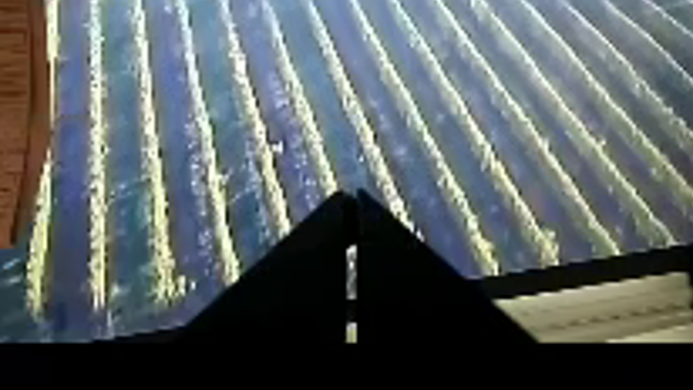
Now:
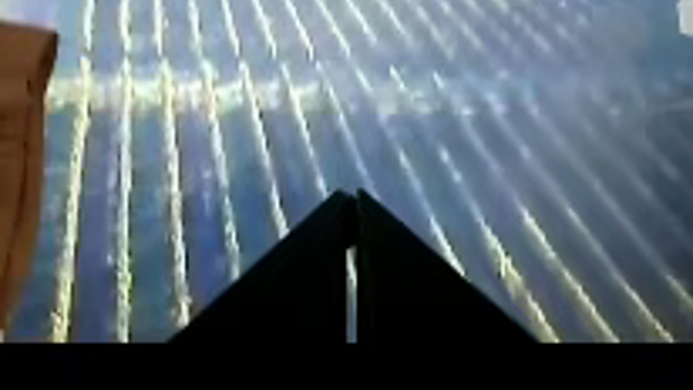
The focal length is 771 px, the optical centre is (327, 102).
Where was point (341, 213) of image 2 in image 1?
on the gripper
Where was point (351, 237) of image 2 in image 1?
on the gripper
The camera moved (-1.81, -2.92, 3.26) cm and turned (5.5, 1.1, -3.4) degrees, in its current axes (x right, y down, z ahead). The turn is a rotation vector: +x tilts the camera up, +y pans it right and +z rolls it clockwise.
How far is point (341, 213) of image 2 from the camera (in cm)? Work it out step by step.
Same point in image 1: it moves with the camera, so can't triangulate
Depth ≈ 15.2 cm
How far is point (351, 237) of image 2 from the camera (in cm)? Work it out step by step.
Same point in image 1: it moves with the camera, so can't triangulate
Depth ≈ 14.8 cm
